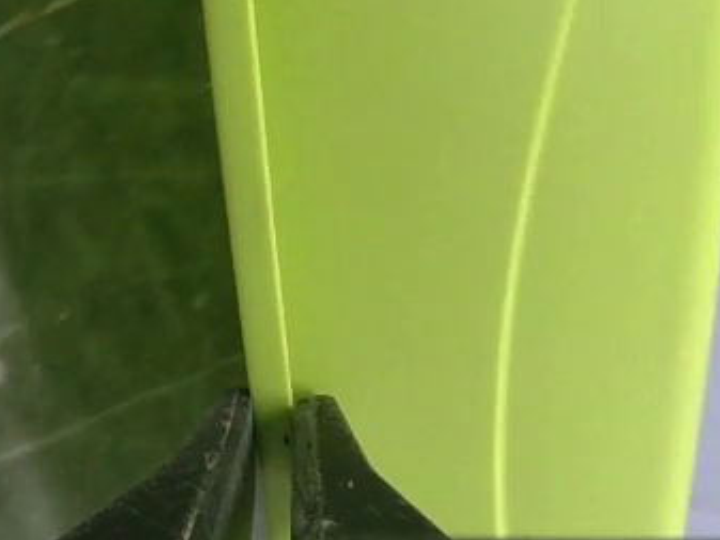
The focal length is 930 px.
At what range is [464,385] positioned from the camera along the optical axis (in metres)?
0.15

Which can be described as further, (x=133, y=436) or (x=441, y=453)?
(x=133, y=436)

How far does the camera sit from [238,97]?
131mm

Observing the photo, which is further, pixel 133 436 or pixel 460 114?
pixel 133 436

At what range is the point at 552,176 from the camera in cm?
13.8

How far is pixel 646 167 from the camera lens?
0.14 metres

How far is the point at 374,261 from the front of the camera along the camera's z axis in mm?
141

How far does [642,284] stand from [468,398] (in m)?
0.03

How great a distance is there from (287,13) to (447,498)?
83mm

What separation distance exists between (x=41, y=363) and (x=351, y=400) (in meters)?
0.16

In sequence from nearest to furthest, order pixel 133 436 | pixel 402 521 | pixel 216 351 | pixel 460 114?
1. pixel 402 521
2. pixel 460 114
3. pixel 133 436
4. pixel 216 351

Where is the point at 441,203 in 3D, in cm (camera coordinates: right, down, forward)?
(1.2, -1.0, 13.9)

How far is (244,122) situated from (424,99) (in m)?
0.03

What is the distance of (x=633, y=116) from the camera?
0.444 feet

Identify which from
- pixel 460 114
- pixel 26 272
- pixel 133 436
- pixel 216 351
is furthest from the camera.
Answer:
pixel 216 351

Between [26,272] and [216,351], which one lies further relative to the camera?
[216,351]

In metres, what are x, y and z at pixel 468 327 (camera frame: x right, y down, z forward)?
(0.017, 0.009, 0.146)

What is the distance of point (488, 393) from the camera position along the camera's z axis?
15.0cm

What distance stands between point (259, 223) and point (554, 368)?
0.172ft

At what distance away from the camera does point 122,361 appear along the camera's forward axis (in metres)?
0.30

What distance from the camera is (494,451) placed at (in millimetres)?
154

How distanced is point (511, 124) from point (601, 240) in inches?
0.92

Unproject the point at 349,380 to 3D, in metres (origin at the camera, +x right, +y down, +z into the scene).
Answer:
(-0.002, 0.018, 0.148)
